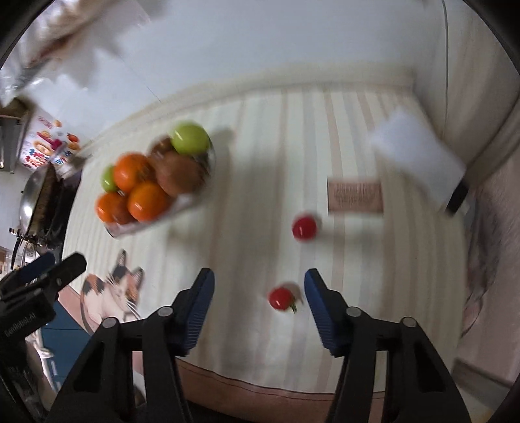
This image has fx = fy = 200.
[request] How wide is the small red cherry tomato located at x=282, y=298, so I know how far to open the claw?
[reply] 3.0 cm
[request] depth of the brown card located at x=347, y=197
1. 101.0 cm 2. 23.6 cm 3. 11.4 cm 4. 48.8 cm
[reply] 2. 23.6 cm
